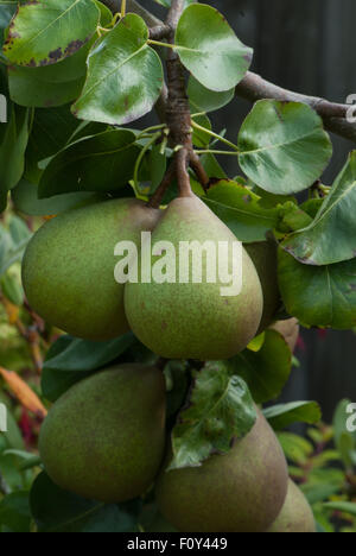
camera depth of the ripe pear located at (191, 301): 23.4 in
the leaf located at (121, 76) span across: 1.7 in
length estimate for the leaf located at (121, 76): 2.4 in
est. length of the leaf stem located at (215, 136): 1.3 in
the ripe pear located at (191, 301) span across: 2.9 in
